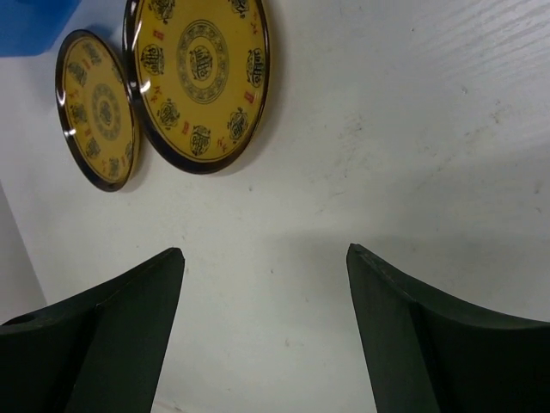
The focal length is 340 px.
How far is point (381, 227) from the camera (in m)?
0.192
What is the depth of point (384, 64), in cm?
16.7
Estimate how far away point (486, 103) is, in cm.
14.6
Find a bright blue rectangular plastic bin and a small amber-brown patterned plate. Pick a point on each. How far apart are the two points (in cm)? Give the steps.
Bright blue rectangular plastic bin: pixel (31, 23), depth ≈ 31.8 cm
Small amber-brown patterned plate: pixel (100, 125), depth ≈ 35.1 cm
Offset in the image plane ≈ 10.1 cm
Depth offset = 35.1 − 31.8 = 3.3 cm
Distance = √(offset in the image plane² + depth offset²) = √(10.1² + 3.3²) = 10.6 cm
